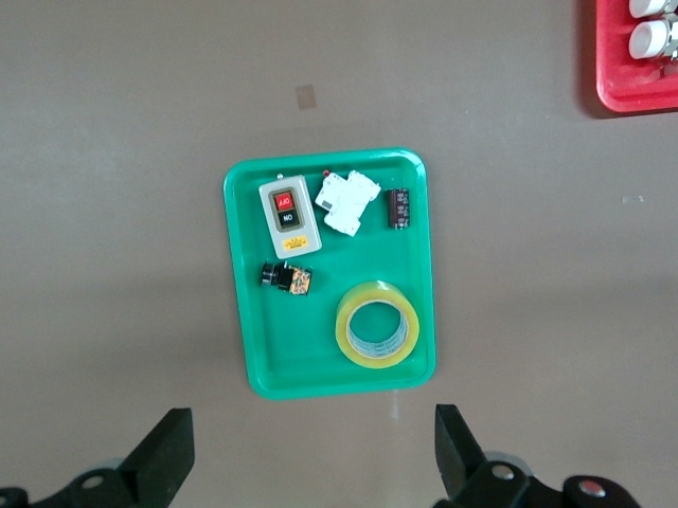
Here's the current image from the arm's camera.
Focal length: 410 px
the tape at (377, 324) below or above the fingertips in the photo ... above
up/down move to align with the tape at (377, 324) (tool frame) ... 7.0 cm down
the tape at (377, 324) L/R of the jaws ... right
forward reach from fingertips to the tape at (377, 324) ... 42.5 cm
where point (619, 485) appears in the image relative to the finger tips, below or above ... below
